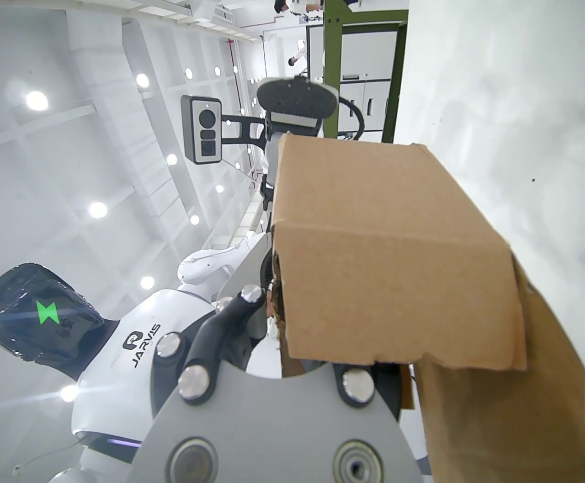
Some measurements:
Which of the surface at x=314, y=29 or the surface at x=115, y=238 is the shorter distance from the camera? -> the surface at x=314, y=29
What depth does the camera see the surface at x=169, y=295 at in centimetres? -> approximately 45 cm
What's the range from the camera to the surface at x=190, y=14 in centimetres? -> approximately 368 cm
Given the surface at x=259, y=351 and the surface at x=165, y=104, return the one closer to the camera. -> the surface at x=259, y=351
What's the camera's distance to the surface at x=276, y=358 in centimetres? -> approximately 40 cm
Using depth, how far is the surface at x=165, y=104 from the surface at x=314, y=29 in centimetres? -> approximately 403 cm
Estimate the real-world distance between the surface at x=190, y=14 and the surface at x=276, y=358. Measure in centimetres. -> approximately 566 cm
